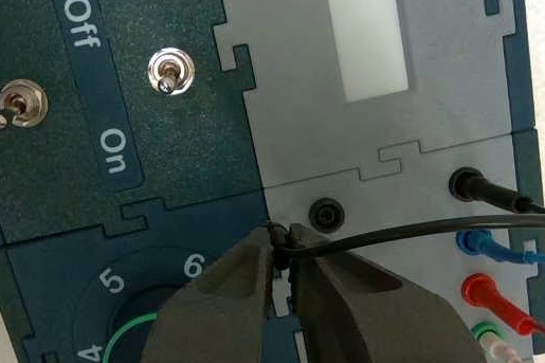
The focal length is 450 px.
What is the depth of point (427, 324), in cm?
7.5
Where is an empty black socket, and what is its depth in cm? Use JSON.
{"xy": [327, 215], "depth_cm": 17.3}
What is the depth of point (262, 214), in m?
0.172
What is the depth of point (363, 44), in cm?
16.4
